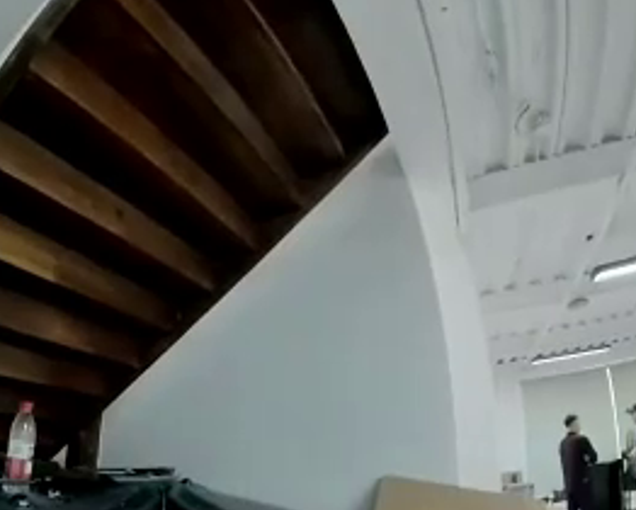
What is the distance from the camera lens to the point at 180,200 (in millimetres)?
1270

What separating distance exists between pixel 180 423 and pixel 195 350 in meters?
0.348

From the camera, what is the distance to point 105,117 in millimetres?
905

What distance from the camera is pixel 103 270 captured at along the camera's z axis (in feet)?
4.116

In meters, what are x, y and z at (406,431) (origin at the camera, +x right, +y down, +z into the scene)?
(0.344, 0.602, 1.279)

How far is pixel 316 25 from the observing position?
48.96 inches

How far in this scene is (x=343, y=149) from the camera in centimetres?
168.2

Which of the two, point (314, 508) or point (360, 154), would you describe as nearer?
point (314, 508)

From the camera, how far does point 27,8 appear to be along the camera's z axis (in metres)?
0.762

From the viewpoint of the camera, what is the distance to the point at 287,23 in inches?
47.53

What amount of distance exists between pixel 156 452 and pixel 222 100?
1.505 m

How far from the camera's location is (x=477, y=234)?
2565 mm

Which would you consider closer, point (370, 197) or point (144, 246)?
point (144, 246)

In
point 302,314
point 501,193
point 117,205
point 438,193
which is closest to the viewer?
point 117,205

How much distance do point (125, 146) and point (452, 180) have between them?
4.817 feet

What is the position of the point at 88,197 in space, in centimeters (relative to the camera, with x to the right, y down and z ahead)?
(-71.1, -20.9, 102.0)

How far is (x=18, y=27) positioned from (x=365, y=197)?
4.786ft

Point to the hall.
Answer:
(578, 477)
